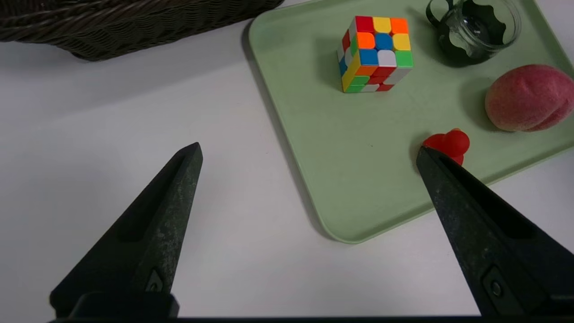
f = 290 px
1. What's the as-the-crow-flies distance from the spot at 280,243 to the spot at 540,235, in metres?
I'd say 0.23 m.
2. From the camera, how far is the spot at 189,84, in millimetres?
About 304 mm.
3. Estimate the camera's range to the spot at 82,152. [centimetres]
Approximately 27 cm.
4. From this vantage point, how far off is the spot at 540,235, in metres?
0.08 m, roughly.
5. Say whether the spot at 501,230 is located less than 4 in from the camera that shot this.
Yes.
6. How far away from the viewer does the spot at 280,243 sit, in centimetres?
Somewhere near 28 cm.
